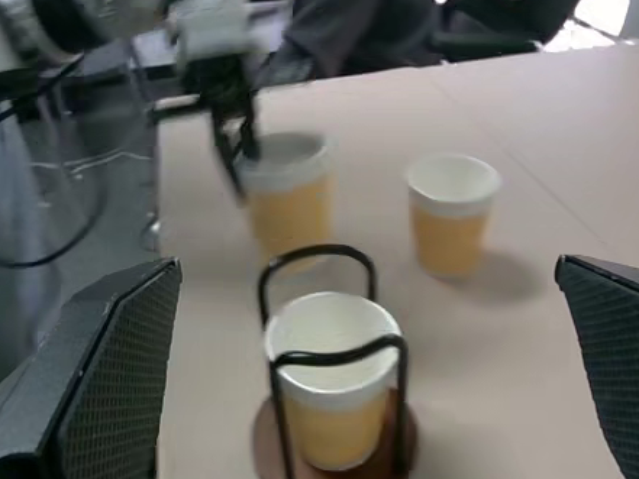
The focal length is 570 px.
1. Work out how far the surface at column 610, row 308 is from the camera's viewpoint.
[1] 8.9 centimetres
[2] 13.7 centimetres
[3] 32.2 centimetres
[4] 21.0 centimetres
[1] 8.9 centimetres
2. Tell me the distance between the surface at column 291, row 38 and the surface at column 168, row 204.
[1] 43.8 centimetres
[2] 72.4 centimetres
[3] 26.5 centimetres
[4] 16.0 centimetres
[2] 72.4 centimetres
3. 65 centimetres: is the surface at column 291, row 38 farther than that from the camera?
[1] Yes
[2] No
[1] Yes
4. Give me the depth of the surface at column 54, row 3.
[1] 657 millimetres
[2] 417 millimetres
[2] 417 millimetres
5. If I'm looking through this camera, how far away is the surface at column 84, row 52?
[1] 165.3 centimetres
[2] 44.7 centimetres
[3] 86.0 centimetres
[2] 44.7 centimetres
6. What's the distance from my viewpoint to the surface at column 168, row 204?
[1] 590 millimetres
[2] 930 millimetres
[1] 590 millimetres
